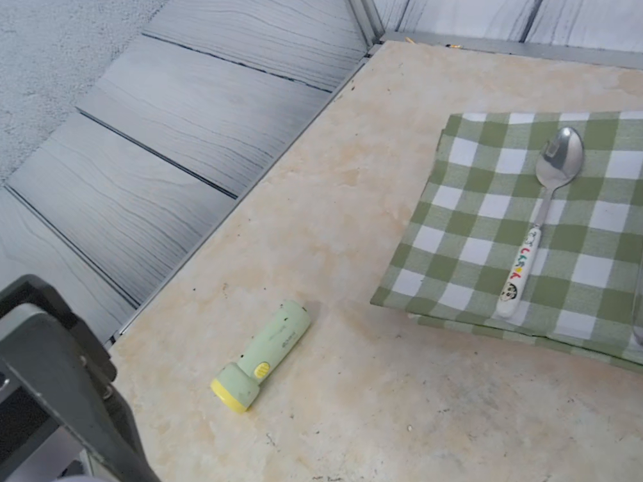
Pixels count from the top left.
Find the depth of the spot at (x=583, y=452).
The camera is 28cm from the spot at (x=583, y=452).
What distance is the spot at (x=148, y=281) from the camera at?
That's 69cm.
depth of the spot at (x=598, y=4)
Approximately 46cm.
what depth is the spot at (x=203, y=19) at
About 61cm from the camera.
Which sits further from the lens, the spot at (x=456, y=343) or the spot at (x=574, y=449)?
The spot at (x=456, y=343) is farther.
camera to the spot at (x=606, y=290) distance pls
Depth: 32cm.
